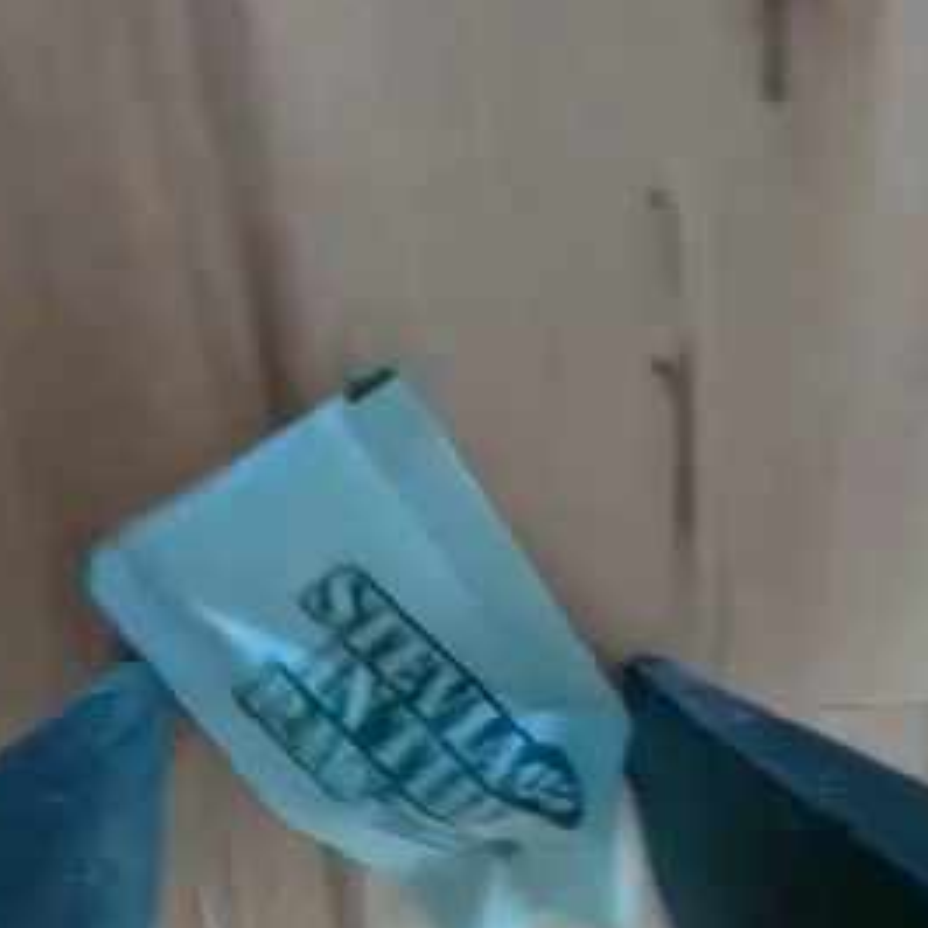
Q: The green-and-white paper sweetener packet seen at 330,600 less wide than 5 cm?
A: Yep.
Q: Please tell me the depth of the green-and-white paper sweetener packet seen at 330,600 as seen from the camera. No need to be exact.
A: ~9 cm.
